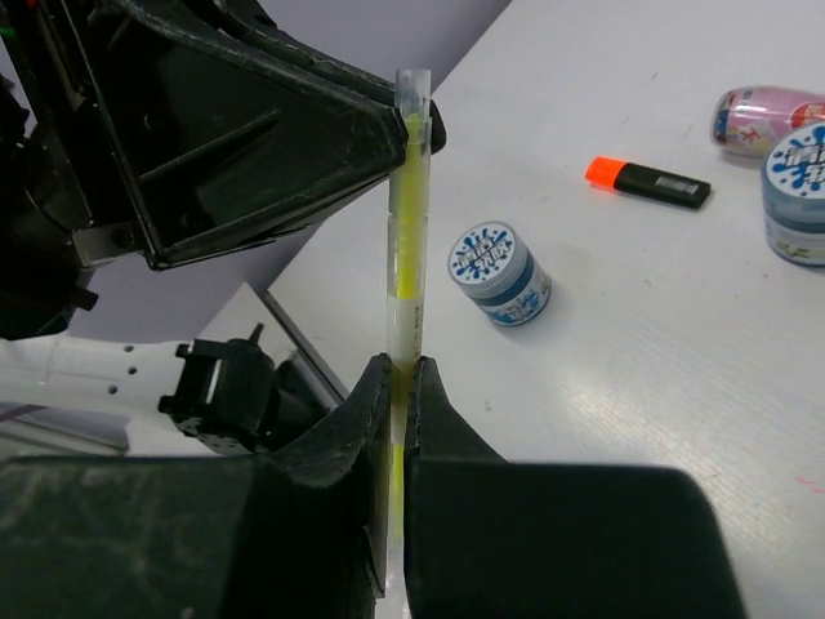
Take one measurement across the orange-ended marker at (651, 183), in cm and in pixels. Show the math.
True size: about 10.4 cm
Edges: (588, 167), (706, 197)
Size in the image = sqrt((706 - 588)^2 + (197 - 167)^2) = 122 px
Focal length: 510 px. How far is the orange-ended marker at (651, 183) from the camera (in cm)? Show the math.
Depth = focal length * true size / size in the image = 510 * 10.4 / 122 = 43.5 cm
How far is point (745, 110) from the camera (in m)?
0.366
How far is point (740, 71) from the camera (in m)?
0.437
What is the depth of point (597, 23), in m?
0.578
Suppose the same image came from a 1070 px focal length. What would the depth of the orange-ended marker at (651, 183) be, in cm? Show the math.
Depth = focal length * true size / size in the image = 1070 * 10.4 / 122 = 91.2 cm
